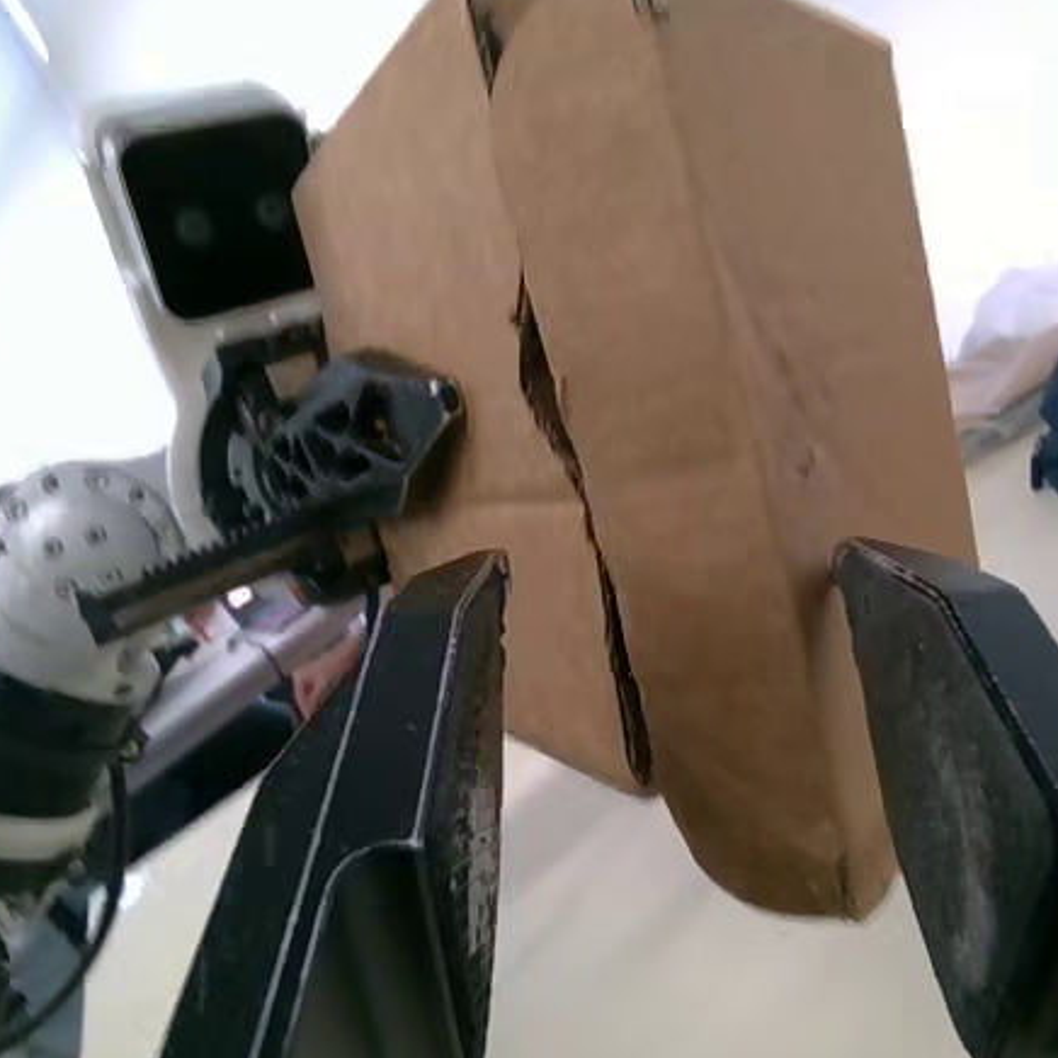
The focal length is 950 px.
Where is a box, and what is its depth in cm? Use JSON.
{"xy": [610, 197], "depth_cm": 9.5}
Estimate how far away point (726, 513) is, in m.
0.098
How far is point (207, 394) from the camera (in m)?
0.199
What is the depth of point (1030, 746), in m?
0.061
